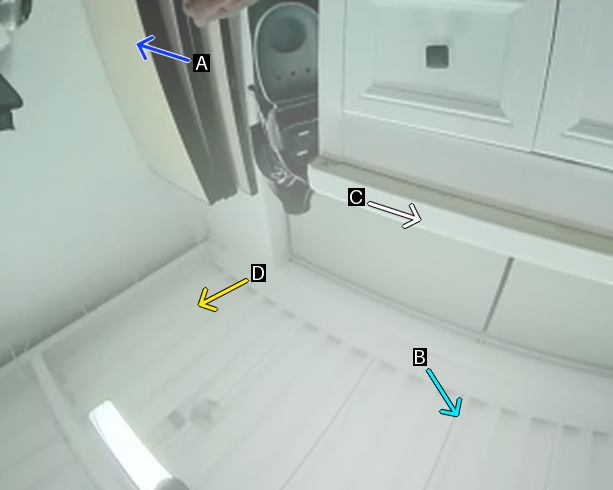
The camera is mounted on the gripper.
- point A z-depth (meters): 1.5
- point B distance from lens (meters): 2.1
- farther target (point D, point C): point D
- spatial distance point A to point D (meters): 2.1
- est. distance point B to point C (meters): 2.2
